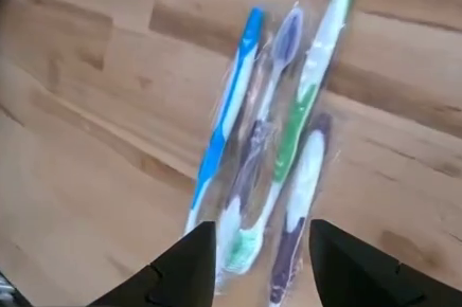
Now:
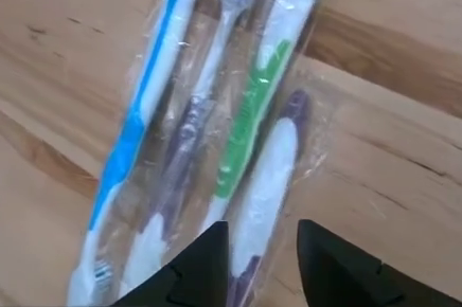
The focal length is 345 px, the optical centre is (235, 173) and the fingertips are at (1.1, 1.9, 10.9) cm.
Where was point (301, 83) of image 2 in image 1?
[324, 107]
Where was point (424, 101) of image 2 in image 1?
[399, 114]
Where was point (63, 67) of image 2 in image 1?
[163, 104]
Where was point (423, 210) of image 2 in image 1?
[403, 180]
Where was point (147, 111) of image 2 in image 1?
[227, 130]
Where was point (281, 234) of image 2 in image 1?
[316, 203]
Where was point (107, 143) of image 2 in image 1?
[198, 153]
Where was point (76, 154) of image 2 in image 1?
[176, 162]
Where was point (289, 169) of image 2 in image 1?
[320, 162]
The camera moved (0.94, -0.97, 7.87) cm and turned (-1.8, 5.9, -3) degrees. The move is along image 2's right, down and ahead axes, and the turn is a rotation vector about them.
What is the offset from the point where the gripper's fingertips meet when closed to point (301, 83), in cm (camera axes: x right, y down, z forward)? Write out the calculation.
Same point in image 1: (324, 107)
Lens distortion: small
With the camera's turn undone = (324, 107) rotated by (1.8, -5.9, 3) degrees = (291, 101)
Parallax in y = 101 − 83 = 18 px
Pixels from centre = 101 − 173 = -72 px
Depth = (focal length × move down − pixels from centre × move ahead) ÷ parallax = (345 × (-0.97) − (-72) × 7.87) ÷ 18 = (-334.65 − (-566.64)) ÷ 18 = 231.99 ÷ 18 = 12.9 cm
Right of the camera = (x − centre x) × depth ÷ focal length = (301 − 235) × 12.9 ÷ 345 = 2.5 cm
Down from the camera = (y − centre y) × depth ÷ focal length = (83 − 173) × 12.9 ÷ 345 = -3.4 cm
Offset = (right, down, depth) − fingertips = (2.5, -3.4, 12.9) − (1.1, 1.9, 10.9) = (1.4, -5.3, 2.0) cm
Between the fingers? no
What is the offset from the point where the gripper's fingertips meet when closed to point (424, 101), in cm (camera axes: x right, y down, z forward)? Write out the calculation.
Same point in image 1: (399, 114)
Lens distortion: small
With the camera's turn undone = (399, 114) rotated by (1.8, -5.9, 3) degrees = (361, 113)
Parallax in x = 361 − 424 = -63 px
Pixels from centre = 361 − 235 = 126 px
Depth = (focal length × move right − pixels from centre × move ahead) ÷ parallax = (345 × 0.94 − 126 × 7.87) ÷ (-63) = (324.3 − 991.62) ÷ (-63) = -667.32 ÷ (-63) = 10.6 cm
Right of the camera = (x − centre x) × depth ÷ focal length = (424 − 235) × 10.6 ÷ 345 = 5.8 cm
Down from the camera = (y − centre y) × depth ÷ focal length = (101 − 173) × 10.6 ÷ 345 = -2.2 cm
Offset = (right, down, depth) − fingertips = (5.8, -2.2, 10.6) − (1.1, 1.9, 10.9) = (4.7, -4.1, -0.3) cm
Between the fingers? no
